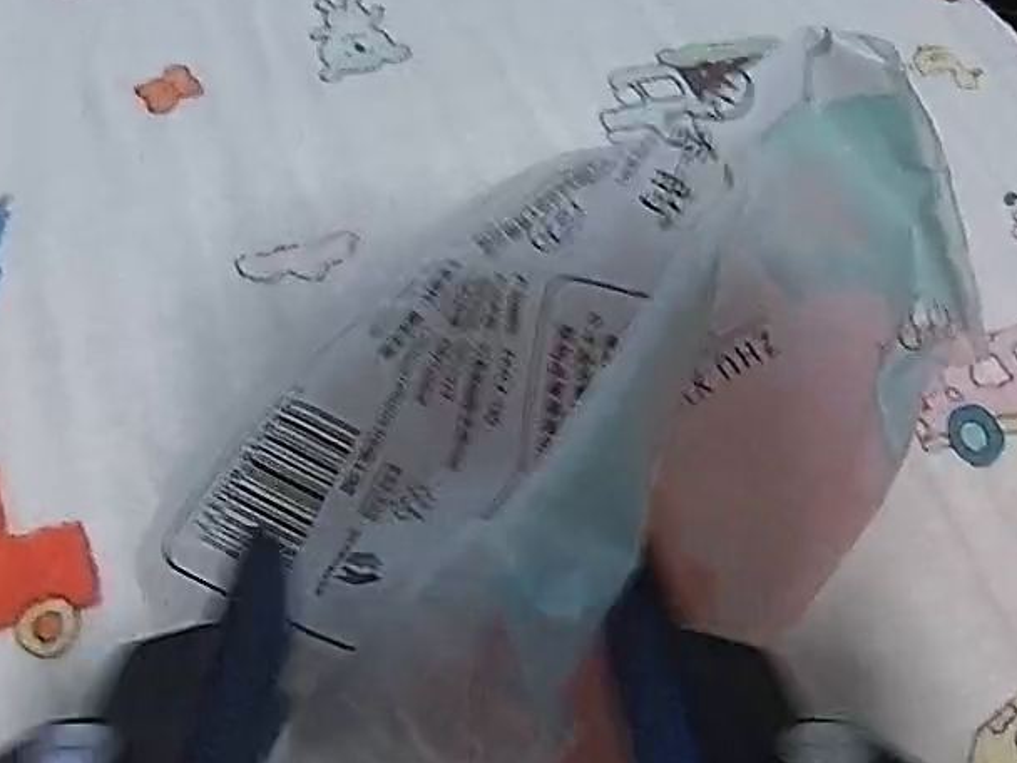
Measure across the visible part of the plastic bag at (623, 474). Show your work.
Physical span ≈ 6.9 cm
Endpoints: (410, 281), (788, 624)
Span in pixels = √((788 - 410)² + (624 - 281)²) = 510 px
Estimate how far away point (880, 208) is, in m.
0.136
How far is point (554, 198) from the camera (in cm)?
13.8
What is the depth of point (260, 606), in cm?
9.6
